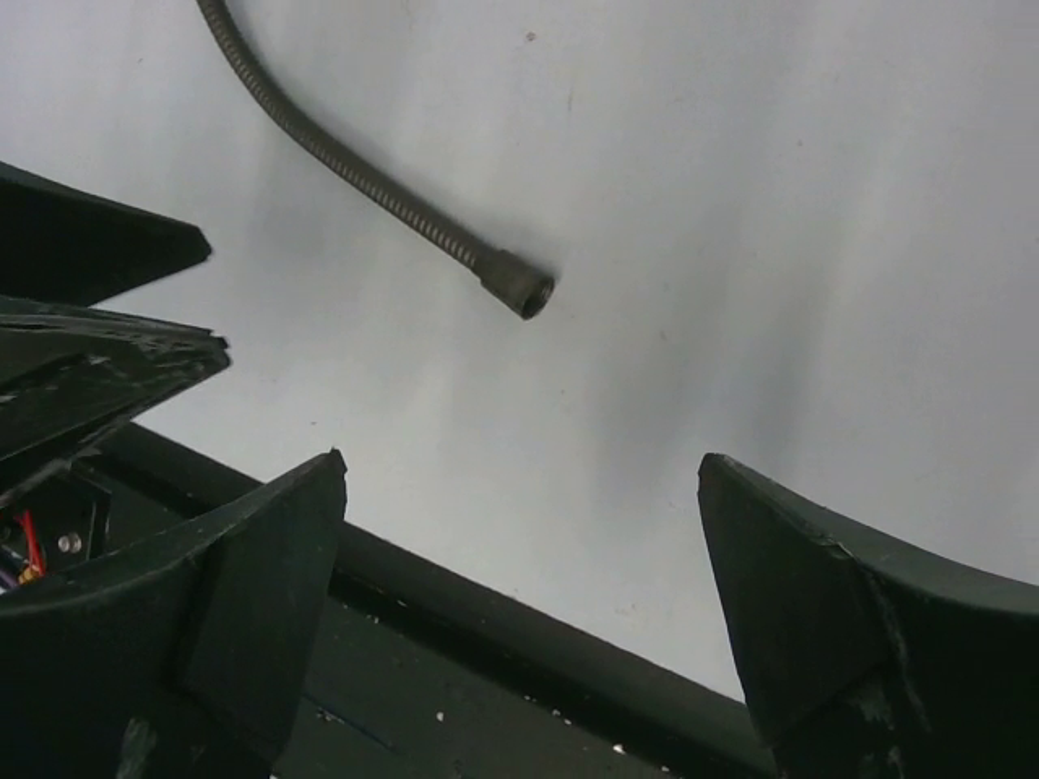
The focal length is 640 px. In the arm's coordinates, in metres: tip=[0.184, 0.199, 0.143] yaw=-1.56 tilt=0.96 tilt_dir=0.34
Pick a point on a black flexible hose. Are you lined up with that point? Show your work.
Black flexible hose: at (510, 279)
Going straight down, the gripper lands at: (655, 431)
Error right in the picture: about -0.057 m
Error up in the picture: about 0.066 m
Picture right, in the arm's axes = (cos(yaw), sin(yaw)) = (cos(-1.56), sin(-1.56)) = (0.011, -1.000)
Picture up, in the arm's axes = (-sin(yaw), cos(yaw)) = (1.000, 0.011)
Move = error right * picture right + error up * picture up = -0.057 * (0.011, -1.000) + 0.066 * (1.000, 0.011) = (0.065, 0.058) m
Goal = tip + move = (0.184, 0.199) + (0.065, 0.058) = (0.249, 0.257) m
Length of the move = sqrt(0.065^2 + 0.058^2) = 0.087 m
Lined up (within 0.02 m)? 0.087 >= 0.02, so no
